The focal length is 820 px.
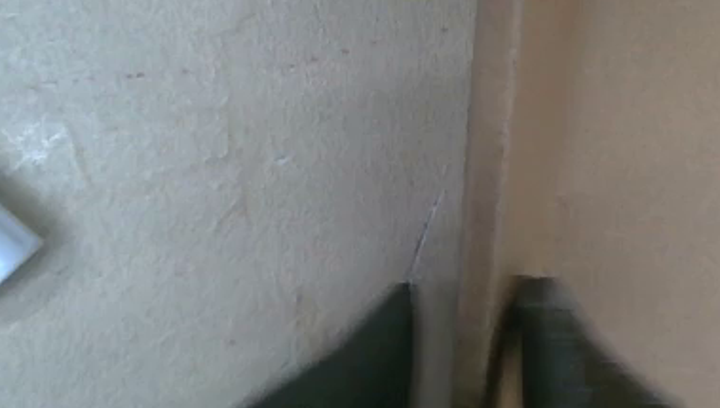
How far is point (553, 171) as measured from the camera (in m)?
0.165

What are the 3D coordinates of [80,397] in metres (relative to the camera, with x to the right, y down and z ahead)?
(-0.051, 0.036, 0.169)

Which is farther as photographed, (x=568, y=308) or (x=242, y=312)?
(x=242, y=312)

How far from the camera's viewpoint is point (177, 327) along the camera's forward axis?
0.170m

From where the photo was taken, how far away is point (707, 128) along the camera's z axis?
6.77 inches

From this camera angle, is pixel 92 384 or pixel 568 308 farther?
pixel 92 384

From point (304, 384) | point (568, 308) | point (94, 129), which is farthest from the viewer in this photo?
point (94, 129)

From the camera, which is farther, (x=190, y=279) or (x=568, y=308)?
(x=190, y=279)

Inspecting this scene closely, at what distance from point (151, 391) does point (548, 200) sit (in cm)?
8.6

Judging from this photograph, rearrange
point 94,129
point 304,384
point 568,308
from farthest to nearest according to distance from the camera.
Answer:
1. point 94,129
2. point 568,308
3. point 304,384

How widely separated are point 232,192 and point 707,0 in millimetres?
108

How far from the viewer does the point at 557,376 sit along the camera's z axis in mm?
100

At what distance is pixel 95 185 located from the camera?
163 mm

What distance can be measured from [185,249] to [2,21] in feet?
0.169

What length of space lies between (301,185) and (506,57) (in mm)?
68

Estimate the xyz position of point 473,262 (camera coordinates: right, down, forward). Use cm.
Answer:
(1.6, 0.8, 11.4)

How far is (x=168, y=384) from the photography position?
171 millimetres

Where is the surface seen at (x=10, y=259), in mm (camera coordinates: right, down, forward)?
(-55, 9, 146)

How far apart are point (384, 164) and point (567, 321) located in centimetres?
6.1

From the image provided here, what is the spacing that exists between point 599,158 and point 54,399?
0.117 meters

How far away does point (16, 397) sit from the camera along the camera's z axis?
0.548 ft

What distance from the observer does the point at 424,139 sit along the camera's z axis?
0.171 metres

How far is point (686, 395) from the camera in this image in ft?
0.600
